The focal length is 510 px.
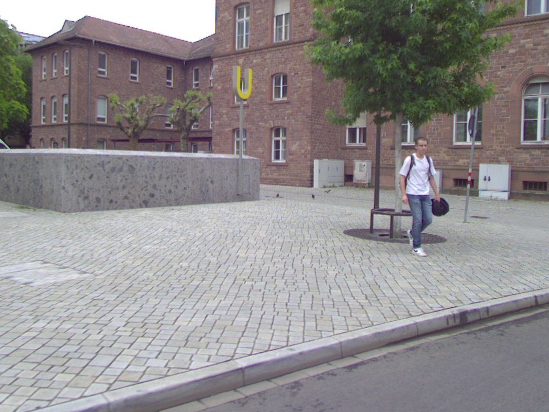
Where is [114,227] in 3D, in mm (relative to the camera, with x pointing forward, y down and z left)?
(10371, 443, 3321)

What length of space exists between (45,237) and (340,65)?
20.7 feet

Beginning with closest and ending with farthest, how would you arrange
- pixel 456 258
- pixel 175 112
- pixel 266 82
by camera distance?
pixel 456 258 → pixel 266 82 → pixel 175 112

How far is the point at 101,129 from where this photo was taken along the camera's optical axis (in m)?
46.6

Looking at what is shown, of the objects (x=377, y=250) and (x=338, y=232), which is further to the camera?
(x=338, y=232)

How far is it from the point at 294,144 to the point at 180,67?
32235 millimetres

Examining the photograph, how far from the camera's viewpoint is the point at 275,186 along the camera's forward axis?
2578 centimetres

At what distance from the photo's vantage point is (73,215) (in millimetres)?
12039

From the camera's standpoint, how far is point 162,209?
1386 cm

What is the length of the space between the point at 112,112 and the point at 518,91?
98.7ft

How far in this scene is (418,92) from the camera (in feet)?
33.1

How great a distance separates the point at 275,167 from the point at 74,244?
18.6 m

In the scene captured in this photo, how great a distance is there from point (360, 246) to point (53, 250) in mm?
5139

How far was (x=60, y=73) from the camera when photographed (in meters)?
45.8

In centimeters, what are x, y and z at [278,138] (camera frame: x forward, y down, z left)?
(2675, -342, -16)

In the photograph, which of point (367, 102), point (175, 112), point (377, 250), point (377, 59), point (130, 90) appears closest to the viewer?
point (377, 250)

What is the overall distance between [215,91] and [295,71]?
5.69 meters

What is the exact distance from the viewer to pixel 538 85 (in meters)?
21.9

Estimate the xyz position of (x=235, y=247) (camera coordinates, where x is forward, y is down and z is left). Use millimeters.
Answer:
(8541, 666, 664)

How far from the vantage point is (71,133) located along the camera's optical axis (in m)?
45.0

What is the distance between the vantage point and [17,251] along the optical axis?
8100 mm

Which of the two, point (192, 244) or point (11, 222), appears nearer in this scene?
point (192, 244)

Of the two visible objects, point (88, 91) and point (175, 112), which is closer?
point (175, 112)
